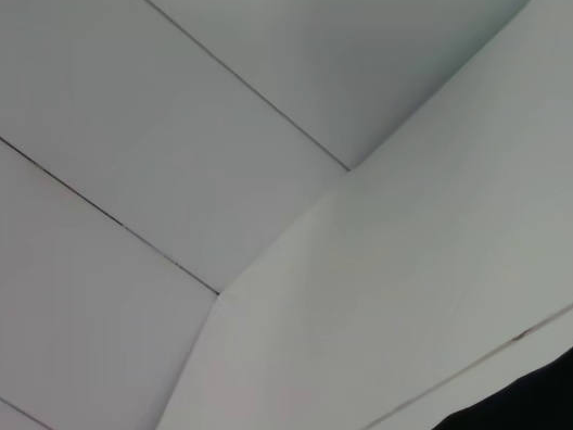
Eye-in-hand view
Next, the distance between the point at (150, 229) and the point at (449, 106). (in inches) Roughly is fine. Format: JSON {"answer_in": 22}
distance from the point at (279, 61) to the point at (327, 336) in inches? Roughly is fine. Format: JSON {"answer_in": 18}
ok so the point at (150, 229) and the point at (279, 61), which one is further away from the camera in this shot
Format: JSON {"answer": "point at (150, 229)"}
Is the point at (12, 260) or is the point at (327, 336) the farther one from the camera? Format: JSON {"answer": "point at (12, 260)"}
How far is the point at (449, 106) from me, looking through this camera in inches? Roughly is fine. Format: JSON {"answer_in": 34}
I need to know which of the point at (225, 332) and the point at (451, 403) is farther from the camera. Format: JSON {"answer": "point at (225, 332)"}
How far do you reckon the point at (12, 260) is from the point at (451, 403) in inches? Roughly is fine. Format: JSON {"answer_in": 32}
